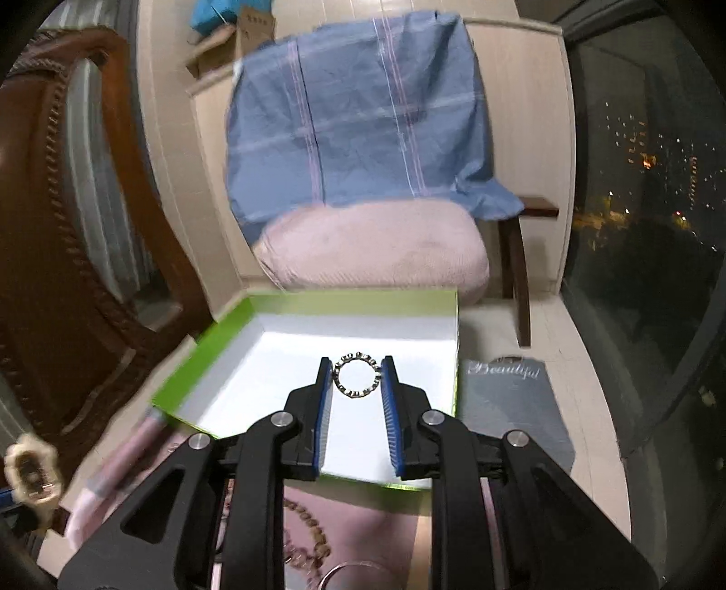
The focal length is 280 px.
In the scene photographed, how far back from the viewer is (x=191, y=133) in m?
0.976

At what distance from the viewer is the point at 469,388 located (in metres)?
0.250

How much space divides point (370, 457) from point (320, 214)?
0.518 metres

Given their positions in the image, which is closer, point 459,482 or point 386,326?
point 459,482

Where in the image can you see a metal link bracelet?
[356,375]

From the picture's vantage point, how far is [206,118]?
3.122 ft

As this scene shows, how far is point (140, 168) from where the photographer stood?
249mm

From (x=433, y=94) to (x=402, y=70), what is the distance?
131 millimetres

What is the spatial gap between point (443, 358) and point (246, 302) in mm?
265

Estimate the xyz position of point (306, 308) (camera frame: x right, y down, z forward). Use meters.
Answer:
(-0.065, 0.017, 0.347)

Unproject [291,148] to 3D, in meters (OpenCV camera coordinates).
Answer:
(-0.237, -0.524, 0.879)

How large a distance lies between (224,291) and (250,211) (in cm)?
60.7

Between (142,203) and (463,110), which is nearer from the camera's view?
(142,203)

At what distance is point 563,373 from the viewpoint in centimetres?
68.5

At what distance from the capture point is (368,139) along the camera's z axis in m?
0.832

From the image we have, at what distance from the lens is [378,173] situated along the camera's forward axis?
34.41 inches

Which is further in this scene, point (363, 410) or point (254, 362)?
point (254, 362)

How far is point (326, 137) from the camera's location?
33.39 inches
